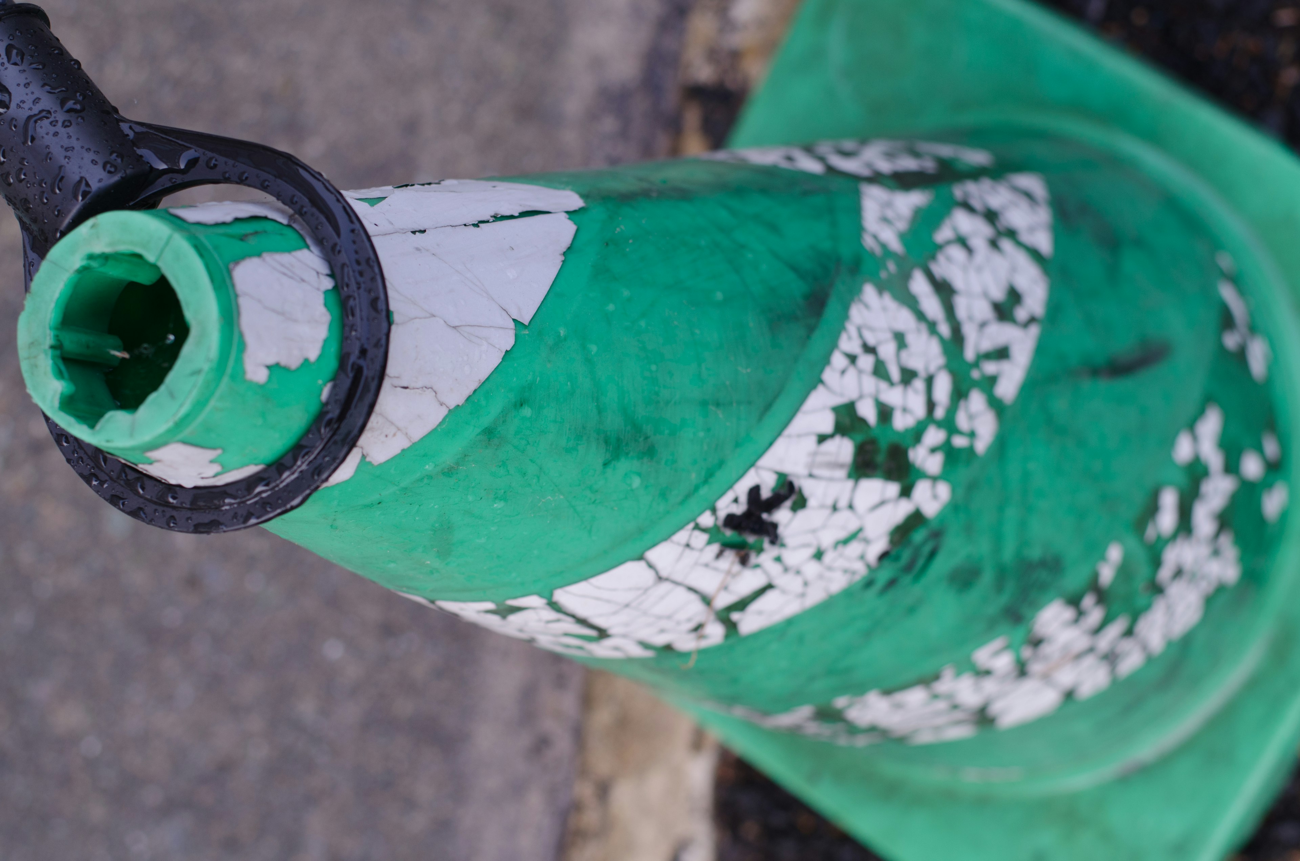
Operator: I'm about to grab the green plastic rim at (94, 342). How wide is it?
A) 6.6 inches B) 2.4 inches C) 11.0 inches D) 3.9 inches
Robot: B
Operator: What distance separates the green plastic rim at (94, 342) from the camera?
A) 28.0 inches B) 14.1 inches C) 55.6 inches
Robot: B
